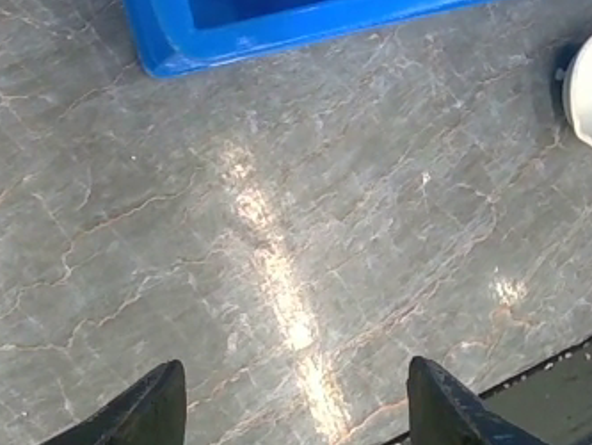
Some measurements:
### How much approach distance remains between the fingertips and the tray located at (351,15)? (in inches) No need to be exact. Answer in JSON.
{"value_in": 6}

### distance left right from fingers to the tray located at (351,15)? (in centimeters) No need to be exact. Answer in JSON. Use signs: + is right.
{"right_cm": 2}

